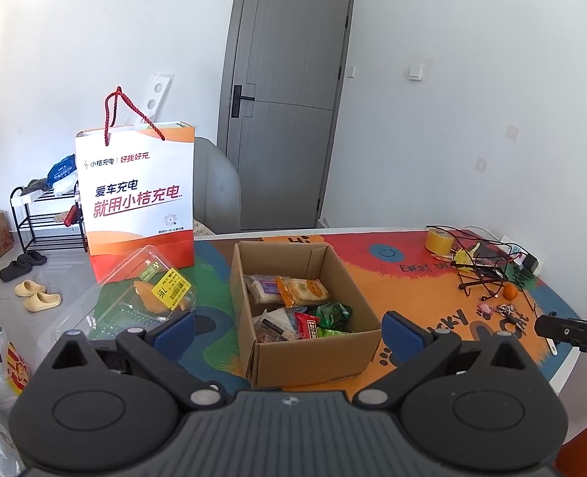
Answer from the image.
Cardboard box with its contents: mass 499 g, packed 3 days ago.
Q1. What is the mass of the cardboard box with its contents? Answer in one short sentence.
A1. The cardboard box with its contents has a mass of 499 g.

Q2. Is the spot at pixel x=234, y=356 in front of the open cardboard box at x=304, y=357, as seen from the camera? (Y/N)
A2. N

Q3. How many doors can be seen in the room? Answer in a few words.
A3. One door

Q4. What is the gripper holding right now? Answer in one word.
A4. Nothing

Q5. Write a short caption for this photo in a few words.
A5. Box of packaged snacks on a colorful table

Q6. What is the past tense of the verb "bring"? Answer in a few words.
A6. It is "brought"

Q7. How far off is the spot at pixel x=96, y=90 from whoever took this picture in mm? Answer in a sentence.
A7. The spot at pixel x=96, y=90 sits about 1361 mm away.

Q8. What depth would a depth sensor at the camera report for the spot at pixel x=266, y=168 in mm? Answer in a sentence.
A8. Its depth is about 2083 mm.

